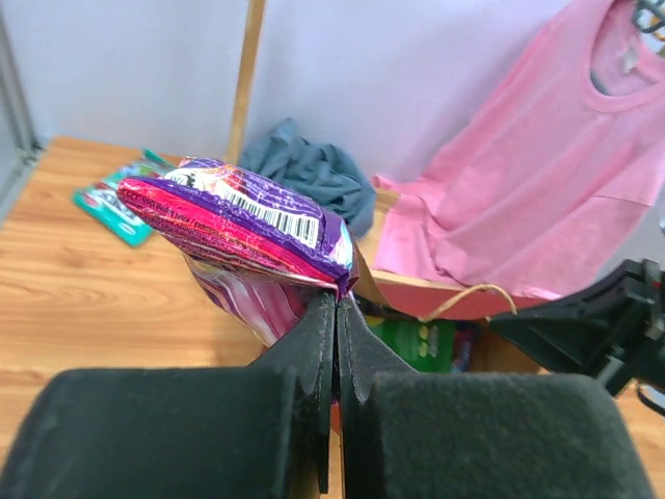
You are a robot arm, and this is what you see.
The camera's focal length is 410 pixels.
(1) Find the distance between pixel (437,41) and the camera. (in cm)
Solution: 66.8 centimeters
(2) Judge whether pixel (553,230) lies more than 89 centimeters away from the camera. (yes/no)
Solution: No
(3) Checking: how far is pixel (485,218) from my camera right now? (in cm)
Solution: 66.1 centimeters
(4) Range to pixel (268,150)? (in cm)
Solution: 66.2 centimeters
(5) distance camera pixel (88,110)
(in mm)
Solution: 693 millimeters
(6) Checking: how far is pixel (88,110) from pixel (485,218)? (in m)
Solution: 0.699 meters
